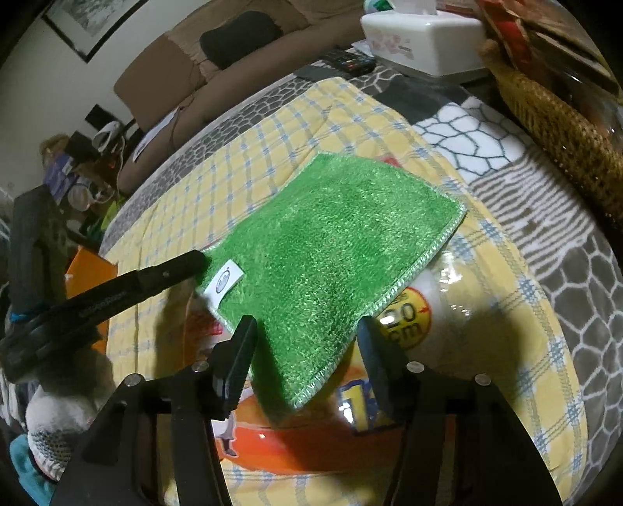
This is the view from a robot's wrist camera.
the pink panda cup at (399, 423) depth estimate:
not in view
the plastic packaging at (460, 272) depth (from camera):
122 millimetres
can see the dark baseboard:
N
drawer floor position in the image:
no drawer floor visible
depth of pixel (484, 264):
118 millimetres
